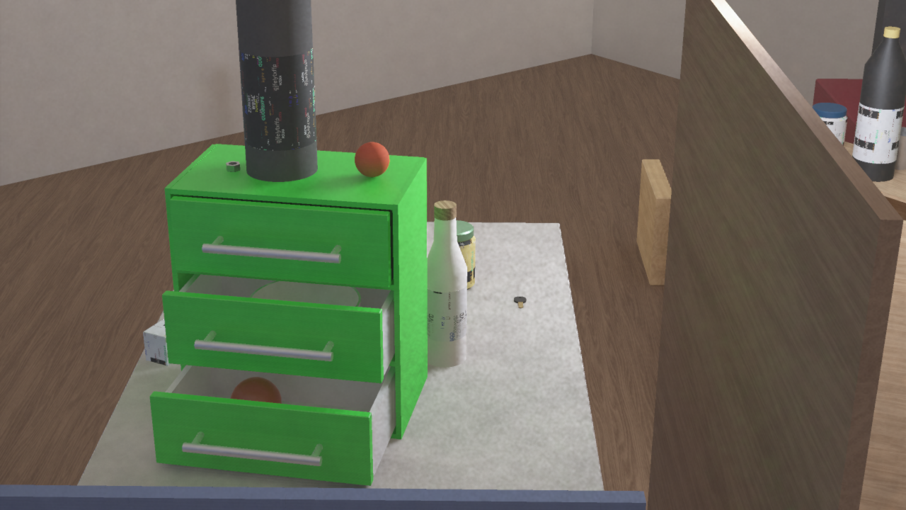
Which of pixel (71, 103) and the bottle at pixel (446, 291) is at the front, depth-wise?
bottle at pixel (446, 291)
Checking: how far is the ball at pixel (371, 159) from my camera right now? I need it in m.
1.56
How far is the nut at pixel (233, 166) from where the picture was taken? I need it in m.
1.60
